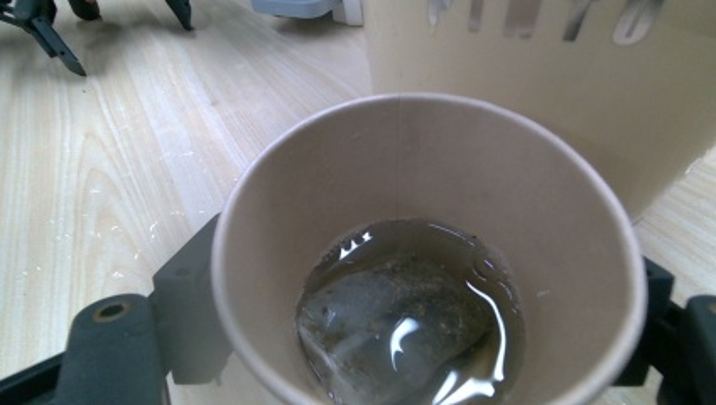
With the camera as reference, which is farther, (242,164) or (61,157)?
(61,157)

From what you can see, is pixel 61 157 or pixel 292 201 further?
pixel 61 157

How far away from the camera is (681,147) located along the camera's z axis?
0.105m

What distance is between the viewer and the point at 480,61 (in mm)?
97

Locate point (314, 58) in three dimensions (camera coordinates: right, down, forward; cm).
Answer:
(-3.2, -10.8, 27.4)

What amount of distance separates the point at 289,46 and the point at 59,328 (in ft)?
0.772

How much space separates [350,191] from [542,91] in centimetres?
5.8

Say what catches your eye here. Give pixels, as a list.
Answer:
- tea bag (397, 321)
- cup (423, 253)

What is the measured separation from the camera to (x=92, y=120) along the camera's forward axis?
247mm

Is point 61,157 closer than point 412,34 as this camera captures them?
No

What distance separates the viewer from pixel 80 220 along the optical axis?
187mm

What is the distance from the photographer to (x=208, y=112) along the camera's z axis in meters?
0.240

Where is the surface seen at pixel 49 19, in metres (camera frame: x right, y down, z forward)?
(-0.237, -0.141, 0.282)

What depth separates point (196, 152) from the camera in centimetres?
21.3

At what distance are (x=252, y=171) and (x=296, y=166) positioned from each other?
1.1 centimetres

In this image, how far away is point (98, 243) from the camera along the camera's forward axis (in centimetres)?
17.6

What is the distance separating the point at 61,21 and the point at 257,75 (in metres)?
0.268

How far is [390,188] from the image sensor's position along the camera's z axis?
9.0 centimetres
